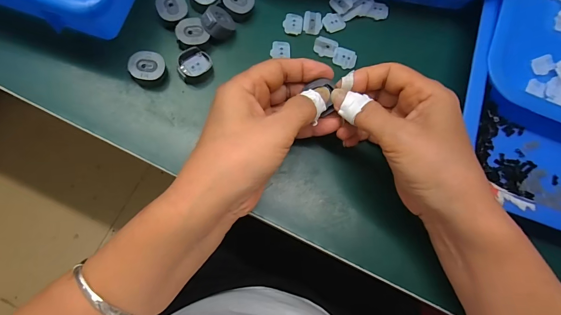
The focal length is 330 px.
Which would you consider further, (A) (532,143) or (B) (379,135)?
(A) (532,143)

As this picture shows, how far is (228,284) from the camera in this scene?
43.9 cm

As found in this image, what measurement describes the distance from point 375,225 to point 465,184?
0.299ft

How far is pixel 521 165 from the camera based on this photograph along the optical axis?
0.996 feet

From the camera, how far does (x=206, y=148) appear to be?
0.664 ft

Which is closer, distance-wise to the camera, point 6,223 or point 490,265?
point 490,265

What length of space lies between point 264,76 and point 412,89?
10.5 cm

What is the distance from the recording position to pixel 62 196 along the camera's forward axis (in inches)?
36.48

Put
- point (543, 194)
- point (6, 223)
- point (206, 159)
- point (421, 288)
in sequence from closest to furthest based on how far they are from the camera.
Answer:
point (206, 159) < point (421, 288) < point (543, 194) < point (6, 223)

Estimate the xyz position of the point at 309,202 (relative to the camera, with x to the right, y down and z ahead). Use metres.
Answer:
(0.024, 0.038, 0.273)

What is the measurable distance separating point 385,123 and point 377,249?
0.114 metres

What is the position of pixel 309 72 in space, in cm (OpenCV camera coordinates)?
(2.1, -6.3, 24.3)

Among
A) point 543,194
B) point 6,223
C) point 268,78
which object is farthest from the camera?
point 6,223

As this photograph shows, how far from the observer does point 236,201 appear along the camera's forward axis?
209 mm

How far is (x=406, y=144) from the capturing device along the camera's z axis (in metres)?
0.208

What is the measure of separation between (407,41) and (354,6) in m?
0.069

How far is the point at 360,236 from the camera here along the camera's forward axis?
273 mm

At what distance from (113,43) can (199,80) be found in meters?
0.080

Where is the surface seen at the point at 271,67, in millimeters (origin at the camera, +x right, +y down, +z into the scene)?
(-6, -64, 233)

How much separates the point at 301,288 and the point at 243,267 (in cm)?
8.7

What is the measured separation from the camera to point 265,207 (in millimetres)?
268

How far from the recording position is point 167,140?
267mm

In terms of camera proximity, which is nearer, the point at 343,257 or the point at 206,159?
the point at 206,159
